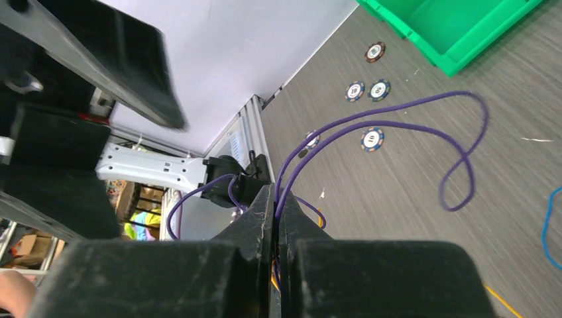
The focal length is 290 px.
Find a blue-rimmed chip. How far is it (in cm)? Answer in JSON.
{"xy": [379, 89], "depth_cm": 47.5}
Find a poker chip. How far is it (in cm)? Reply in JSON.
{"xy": [373, 136], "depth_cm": 45.5}
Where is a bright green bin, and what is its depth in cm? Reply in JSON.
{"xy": [451, 28], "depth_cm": 41.2}
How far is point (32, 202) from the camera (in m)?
0.157
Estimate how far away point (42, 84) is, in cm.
16.8
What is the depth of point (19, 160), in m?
0.176
